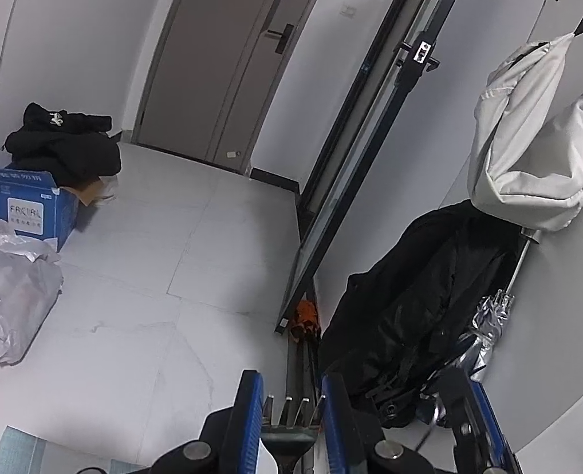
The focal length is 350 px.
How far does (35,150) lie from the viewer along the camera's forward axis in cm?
88.0

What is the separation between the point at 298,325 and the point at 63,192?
0.93 metres

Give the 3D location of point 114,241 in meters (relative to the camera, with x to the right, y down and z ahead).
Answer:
(-0.698, -0.002, 1.283)

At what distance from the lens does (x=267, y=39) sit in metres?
2.04

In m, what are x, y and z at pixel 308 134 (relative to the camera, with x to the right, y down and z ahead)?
(0.114, -0.705, 2.358)

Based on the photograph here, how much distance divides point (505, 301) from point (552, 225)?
0.14 m

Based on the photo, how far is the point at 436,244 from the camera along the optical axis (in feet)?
1.67

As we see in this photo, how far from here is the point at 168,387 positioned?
0.84m

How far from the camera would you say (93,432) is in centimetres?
63.5

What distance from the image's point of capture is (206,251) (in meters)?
1.48

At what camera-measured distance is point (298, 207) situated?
226.4 centimetres

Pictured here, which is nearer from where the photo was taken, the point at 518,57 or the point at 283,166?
the point at 518,57

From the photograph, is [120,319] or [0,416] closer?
[0,416]

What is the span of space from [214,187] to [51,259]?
121.5 cm

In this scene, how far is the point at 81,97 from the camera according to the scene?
4.715 ft

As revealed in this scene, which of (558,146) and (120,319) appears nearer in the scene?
(558,146)

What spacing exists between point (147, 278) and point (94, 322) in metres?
0.29

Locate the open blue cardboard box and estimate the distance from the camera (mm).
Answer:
[35, 208], 979 mm
